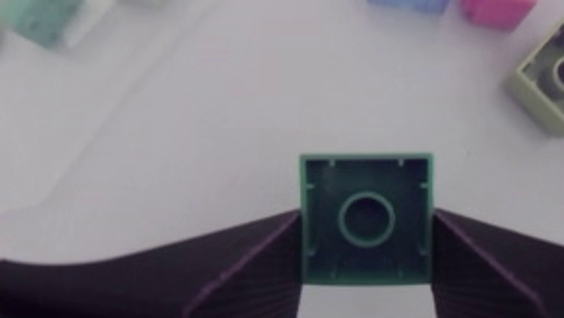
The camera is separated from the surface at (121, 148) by 19cm.
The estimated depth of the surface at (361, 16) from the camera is 17cm.
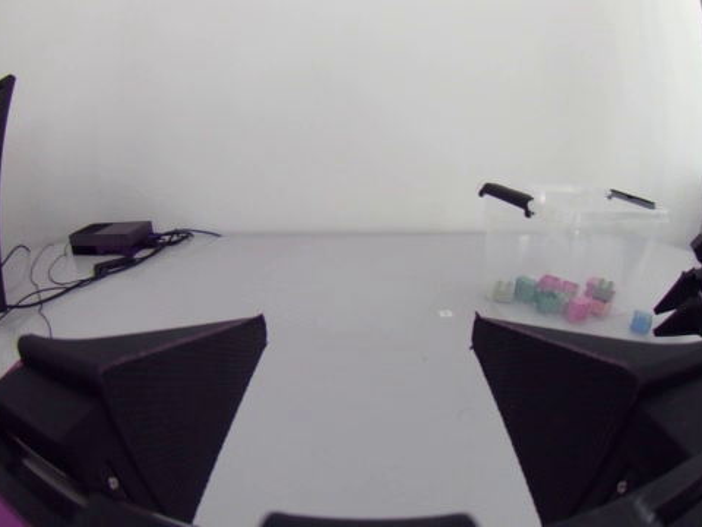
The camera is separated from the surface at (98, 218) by 80cm.
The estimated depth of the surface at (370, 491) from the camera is 21cm.
